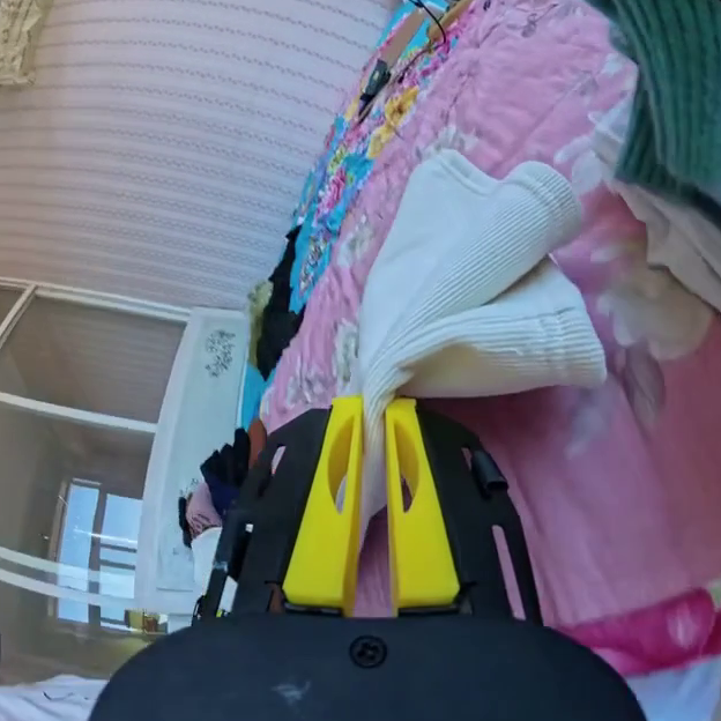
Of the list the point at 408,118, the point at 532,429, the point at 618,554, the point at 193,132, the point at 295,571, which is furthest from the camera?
the point at 193,132

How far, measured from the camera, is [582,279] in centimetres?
18.1

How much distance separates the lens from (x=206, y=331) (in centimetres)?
190.0

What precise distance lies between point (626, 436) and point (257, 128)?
1.772m

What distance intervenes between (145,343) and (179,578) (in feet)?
4.853

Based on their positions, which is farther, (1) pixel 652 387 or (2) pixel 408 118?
(2) pixel 408 118

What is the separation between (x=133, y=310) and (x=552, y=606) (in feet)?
8.043

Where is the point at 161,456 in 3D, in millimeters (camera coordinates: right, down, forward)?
(-955, 436, 1331)

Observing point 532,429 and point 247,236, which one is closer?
point 532,429

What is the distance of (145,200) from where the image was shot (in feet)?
4.709

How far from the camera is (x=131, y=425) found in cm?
143.3

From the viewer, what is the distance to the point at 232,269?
186.4 centimetres

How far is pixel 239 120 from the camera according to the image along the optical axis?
1265 millimetres

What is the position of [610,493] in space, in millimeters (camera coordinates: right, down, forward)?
(135, 68, 133)

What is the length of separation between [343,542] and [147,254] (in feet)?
7.113

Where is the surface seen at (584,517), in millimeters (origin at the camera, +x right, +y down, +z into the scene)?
(126, 84, 142)

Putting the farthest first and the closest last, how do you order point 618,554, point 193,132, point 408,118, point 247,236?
1. point 247,236
2. point 193,132
3. point 408,118
4. point 618,554

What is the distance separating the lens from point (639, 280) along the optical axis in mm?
145

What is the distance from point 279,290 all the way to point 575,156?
115.1cm

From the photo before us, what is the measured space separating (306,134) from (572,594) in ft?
5.876

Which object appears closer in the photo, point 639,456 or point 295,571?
point 295,571

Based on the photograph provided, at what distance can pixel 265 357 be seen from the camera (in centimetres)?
123.2

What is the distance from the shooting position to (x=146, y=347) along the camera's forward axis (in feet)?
6.120
